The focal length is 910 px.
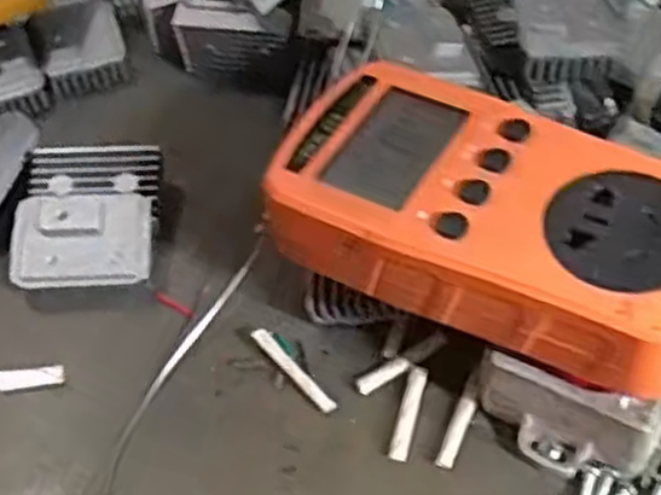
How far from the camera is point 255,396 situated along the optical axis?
0.293 meters

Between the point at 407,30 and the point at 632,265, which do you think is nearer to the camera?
the point at 632,265

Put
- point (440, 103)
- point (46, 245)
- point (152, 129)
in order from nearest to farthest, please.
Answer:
point (440, 103), point (46, 245), point (152, 129)

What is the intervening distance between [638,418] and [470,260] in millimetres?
64

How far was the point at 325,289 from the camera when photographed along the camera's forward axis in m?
0.299

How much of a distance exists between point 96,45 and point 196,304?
139 mm

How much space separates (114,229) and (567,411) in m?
0.161

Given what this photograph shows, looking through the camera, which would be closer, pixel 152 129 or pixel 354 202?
pixel 354 202

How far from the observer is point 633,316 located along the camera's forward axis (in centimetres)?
22.3

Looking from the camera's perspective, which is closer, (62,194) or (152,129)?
(62,194)

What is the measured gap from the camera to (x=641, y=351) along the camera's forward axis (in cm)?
22.5

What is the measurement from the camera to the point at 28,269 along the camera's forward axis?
1.013 feet

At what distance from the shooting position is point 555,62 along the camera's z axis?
0.983 feet

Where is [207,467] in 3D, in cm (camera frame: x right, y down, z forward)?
(-3.7, 6.7, 27.7)

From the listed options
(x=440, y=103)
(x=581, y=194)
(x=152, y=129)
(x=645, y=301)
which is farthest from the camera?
(x=152, y=129)

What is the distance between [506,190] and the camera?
251 millimetres

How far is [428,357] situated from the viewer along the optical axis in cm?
29.5

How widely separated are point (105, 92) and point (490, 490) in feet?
0.747

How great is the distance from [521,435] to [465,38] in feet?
0.457

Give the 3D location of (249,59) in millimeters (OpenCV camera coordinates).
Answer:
(-33, -76, 370)

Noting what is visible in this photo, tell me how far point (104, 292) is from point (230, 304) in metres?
0.046

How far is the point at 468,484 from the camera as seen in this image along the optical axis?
0.881 feet

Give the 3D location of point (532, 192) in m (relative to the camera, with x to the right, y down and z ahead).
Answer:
(0.056, -0.015, 0.250)
